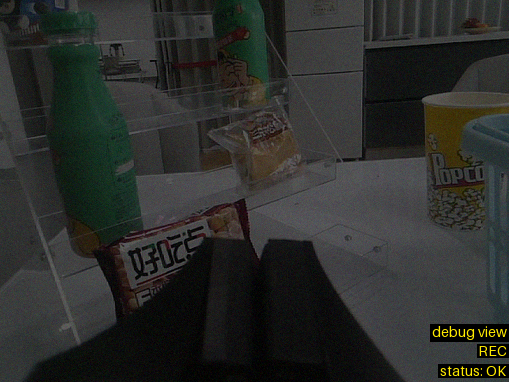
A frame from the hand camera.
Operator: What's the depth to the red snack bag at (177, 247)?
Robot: Around 36.0 cm.
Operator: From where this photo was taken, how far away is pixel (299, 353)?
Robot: Around 7.2 cm.
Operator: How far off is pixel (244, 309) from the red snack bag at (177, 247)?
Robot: Around 28.1 cm.
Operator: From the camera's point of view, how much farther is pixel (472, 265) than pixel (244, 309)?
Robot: Around 41.6 cm.
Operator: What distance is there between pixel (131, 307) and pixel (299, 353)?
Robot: Around 29.3 cm.
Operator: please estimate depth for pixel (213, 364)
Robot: Around 7.3 cm.
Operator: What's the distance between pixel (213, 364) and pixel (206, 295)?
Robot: Around 1.8 cm.
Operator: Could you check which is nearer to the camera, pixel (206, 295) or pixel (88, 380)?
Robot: Pixel (88, 380).
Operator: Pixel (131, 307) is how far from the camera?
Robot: Around 33.9 cm.
